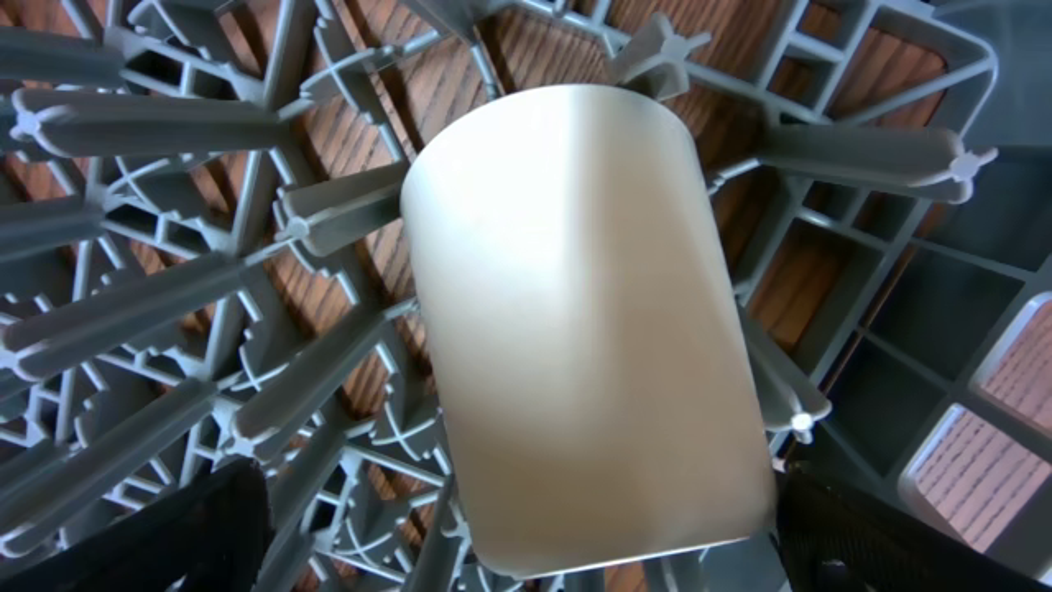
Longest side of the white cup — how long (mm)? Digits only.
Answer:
84
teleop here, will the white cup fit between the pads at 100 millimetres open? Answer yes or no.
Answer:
yes
